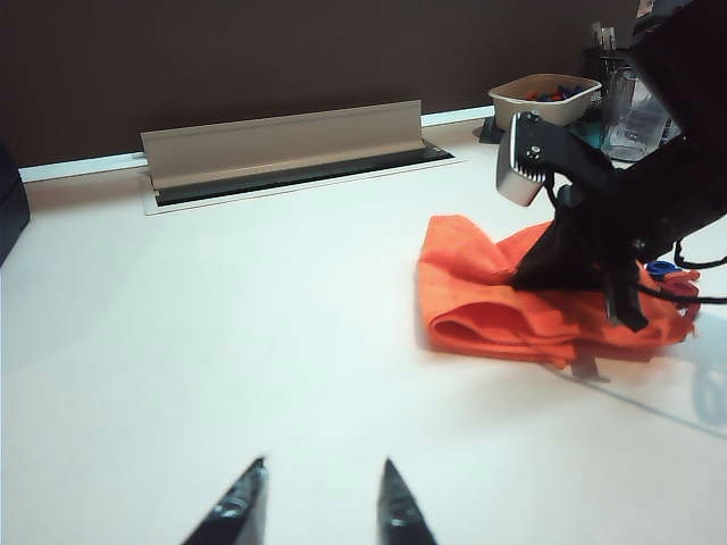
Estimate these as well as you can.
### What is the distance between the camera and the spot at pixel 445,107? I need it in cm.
Around 78.6 cm.

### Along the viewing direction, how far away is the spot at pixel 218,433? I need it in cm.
Around 29.6 cm.

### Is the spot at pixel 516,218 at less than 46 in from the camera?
Yes.

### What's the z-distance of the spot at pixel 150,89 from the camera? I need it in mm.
Around 617 mm.

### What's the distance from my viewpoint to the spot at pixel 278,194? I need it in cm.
Around 58.4 cm.

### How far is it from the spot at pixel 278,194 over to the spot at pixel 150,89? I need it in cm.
Around 20.8 cm.

